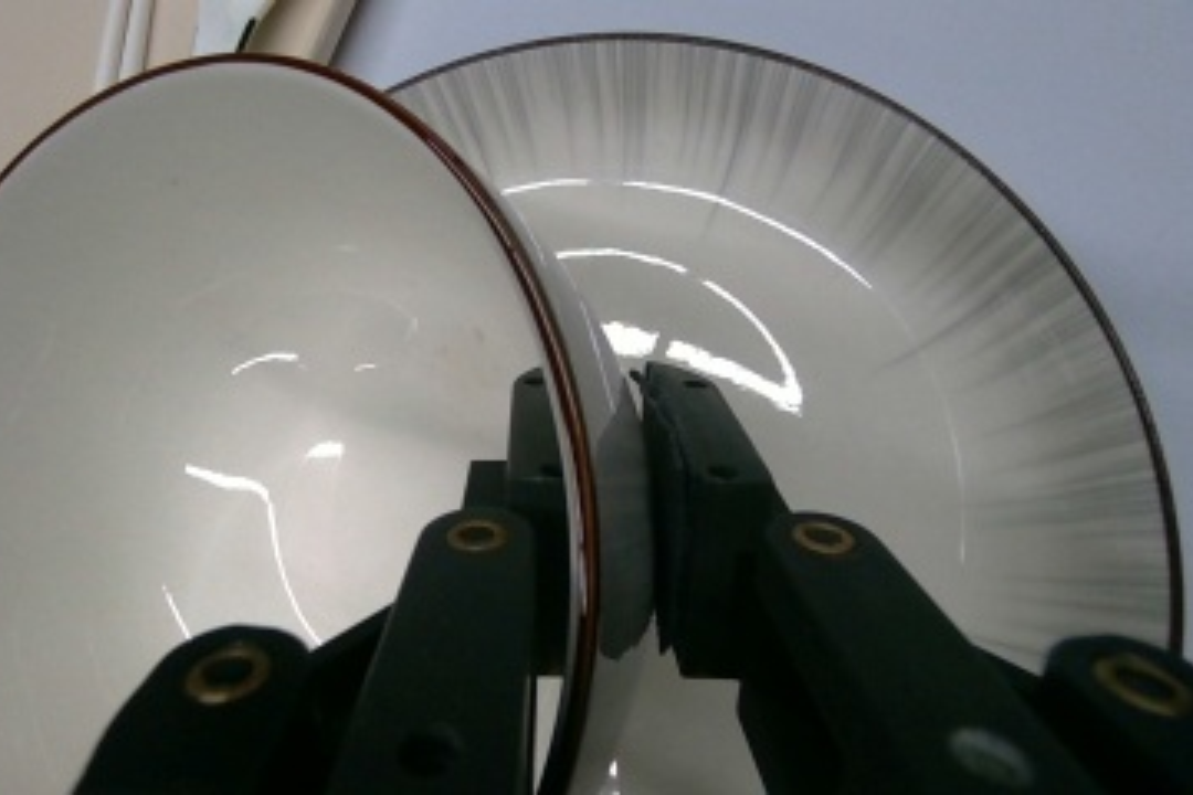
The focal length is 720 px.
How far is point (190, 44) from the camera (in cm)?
21.5
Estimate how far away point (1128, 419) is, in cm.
9.9
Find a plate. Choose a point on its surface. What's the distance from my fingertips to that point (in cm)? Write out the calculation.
Where the fingertips would meet: pixel (602, 452), depth ≈ 11.2 cm
Plate: pixel (803, 256), depth ≈ 13.9 cm
Ahead = object depth - fingertip depth = 13.9 - 11.2 = 2.7 cm
Right of the fingertips ≈ 4.1 cm
Down from the fingertips ≈ -3.6 cm
Total distance = sqrt(ahead^2 + right^2 + down^2) = sqrt(2.7^2 + 4.1^2 + (-3.6)^2) = 6.1 cm
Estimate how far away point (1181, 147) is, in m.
0.141
